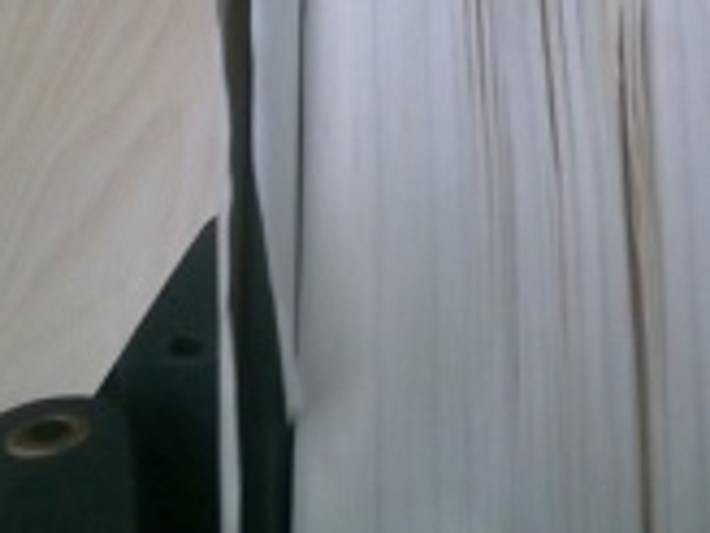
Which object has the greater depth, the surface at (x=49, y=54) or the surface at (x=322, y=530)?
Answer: the surface at (x=49, y=54)
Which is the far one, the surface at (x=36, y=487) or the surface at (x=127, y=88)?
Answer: the surface at (x=127, y=88)
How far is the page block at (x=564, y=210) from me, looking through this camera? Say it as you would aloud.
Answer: seven centimetres
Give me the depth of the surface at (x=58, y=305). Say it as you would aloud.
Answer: twenty-eight centimetres
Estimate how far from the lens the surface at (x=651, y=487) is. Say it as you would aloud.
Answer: seven centimetres
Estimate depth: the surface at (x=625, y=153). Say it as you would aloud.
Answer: seven centimetres
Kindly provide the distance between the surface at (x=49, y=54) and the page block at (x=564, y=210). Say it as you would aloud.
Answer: twenty-six centimetres
